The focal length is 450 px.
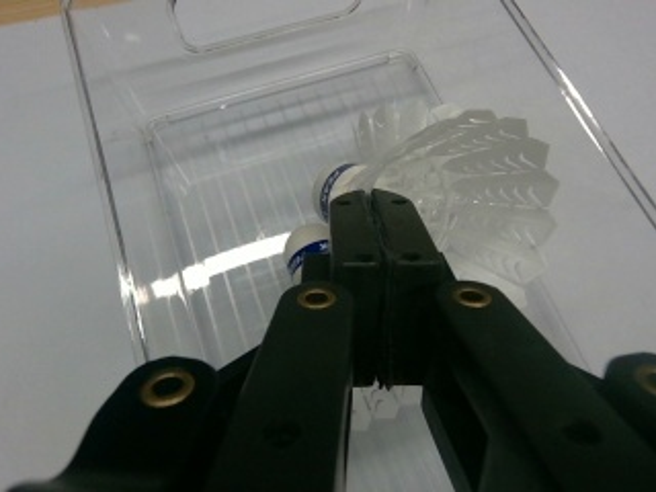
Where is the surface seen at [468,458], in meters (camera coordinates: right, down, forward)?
(0.022, 0.033, 0.068)

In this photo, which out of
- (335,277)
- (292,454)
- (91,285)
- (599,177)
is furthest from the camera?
(599,177)

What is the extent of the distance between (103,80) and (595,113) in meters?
0.270

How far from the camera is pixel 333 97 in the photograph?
0.241 meters

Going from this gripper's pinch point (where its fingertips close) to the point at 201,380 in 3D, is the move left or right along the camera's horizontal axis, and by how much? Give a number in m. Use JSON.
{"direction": "left", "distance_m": 0.024}

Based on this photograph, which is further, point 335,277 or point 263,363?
point 335,277

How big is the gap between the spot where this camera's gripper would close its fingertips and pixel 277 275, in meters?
0.102

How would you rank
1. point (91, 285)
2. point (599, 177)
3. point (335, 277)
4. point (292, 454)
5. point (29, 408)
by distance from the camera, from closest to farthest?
point (292, 454)
point (335, 277)
point (29, 408)
point (91, 285)
point (599, 177)

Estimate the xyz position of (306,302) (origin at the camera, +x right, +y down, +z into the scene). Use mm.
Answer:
(-4, 10, 81)

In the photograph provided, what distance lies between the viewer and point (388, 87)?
244mm

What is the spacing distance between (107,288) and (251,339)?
0.070 metres

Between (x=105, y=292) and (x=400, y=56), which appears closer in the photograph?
(x=105, y=292)

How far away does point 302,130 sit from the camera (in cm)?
23.3

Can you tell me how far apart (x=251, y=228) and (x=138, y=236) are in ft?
0.173

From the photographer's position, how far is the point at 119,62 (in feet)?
0.816

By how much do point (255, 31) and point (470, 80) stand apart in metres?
0.127

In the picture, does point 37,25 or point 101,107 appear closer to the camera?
point 101,107

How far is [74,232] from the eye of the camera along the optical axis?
210 mm

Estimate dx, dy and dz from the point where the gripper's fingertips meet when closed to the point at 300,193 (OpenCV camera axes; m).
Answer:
(-0.020, -0.021, 0.111)

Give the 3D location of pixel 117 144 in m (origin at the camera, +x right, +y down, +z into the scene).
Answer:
(-0.107, -0.052, 0.229)

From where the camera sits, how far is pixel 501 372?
0.060 meters

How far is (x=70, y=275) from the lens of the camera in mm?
203

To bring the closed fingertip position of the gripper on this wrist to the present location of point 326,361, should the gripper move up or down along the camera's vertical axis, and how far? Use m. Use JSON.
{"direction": "down", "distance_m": 0.021}

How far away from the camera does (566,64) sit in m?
0.253

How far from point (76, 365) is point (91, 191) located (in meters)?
0.084

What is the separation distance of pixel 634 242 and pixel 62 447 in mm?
268

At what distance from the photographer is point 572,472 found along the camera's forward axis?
0.045m
